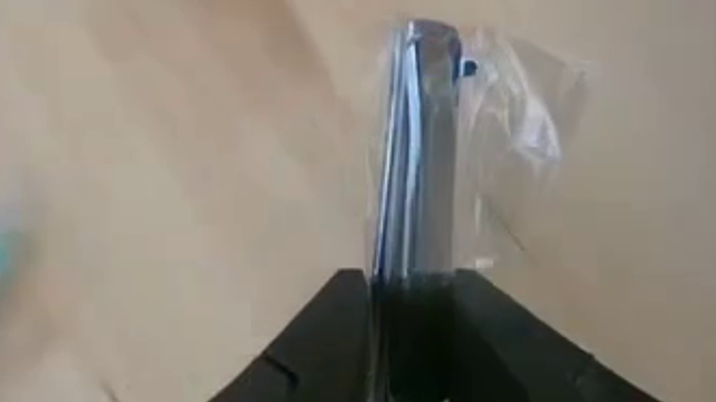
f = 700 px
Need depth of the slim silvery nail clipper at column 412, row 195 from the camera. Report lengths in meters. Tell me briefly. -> About 0.108 m from the camera.
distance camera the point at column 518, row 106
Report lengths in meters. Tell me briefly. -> Roughly 0.152 m.
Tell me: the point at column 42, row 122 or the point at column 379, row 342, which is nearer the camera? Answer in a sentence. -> The point at column 379, row 342 is closer to the camera.
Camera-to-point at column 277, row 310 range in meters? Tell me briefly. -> Close to 0.163 m.
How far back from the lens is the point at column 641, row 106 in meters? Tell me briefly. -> Estimated at 0.146 m.
